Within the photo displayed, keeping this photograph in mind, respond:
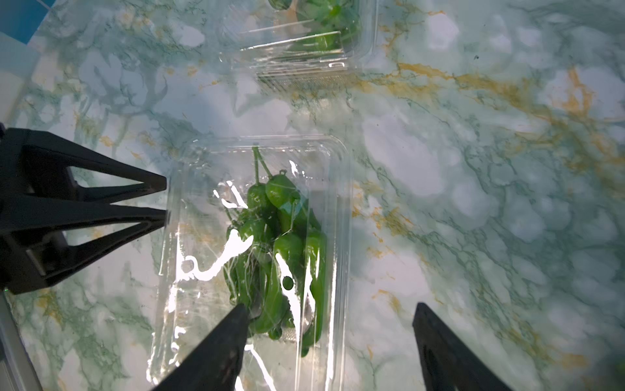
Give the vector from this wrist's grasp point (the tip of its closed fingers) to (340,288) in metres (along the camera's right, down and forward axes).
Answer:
(0.014, 0.026, 0.091)

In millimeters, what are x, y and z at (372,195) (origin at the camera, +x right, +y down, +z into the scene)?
(42, 4, 189)

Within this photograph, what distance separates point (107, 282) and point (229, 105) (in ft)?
0.754

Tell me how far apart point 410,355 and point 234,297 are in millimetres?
142

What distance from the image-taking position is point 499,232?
165 mm

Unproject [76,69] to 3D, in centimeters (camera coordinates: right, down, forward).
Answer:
(-33.4, -15.2, 29.3)

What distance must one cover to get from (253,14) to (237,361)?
11.39 inches

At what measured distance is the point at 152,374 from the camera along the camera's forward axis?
8.61 inches

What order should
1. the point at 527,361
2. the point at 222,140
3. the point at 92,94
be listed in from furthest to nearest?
1. the point at 92,94
2. the point at 222,140
3. the point at 527,361

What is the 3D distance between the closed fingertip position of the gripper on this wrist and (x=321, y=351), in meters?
0.116

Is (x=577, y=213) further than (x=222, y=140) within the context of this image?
No

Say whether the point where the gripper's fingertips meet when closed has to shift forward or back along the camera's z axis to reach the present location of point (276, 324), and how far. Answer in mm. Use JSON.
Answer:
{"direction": "forward", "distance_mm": 69}

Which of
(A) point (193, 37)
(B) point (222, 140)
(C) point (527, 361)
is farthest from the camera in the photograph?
(A) point (193, 37)

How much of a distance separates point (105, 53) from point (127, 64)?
4.4 centimetres

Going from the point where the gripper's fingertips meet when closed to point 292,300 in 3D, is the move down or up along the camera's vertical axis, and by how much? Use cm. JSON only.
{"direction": "down", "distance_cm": 2.2}

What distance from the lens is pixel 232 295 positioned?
17.0 cm

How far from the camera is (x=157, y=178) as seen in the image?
20.4 centimetres

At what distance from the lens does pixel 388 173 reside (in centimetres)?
18.8

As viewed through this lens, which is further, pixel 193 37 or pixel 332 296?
pixel 193 37

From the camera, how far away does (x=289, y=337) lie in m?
0.183

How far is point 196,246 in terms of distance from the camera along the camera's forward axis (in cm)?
22.3

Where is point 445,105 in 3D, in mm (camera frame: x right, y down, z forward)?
(102, -67, 184)

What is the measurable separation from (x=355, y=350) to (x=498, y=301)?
0.370 feet

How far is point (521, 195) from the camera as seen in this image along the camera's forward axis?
165 mm

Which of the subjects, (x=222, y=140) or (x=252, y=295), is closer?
(x=252, y=295)

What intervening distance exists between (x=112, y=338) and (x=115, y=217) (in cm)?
17.1

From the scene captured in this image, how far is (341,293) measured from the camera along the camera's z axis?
0.185 metres
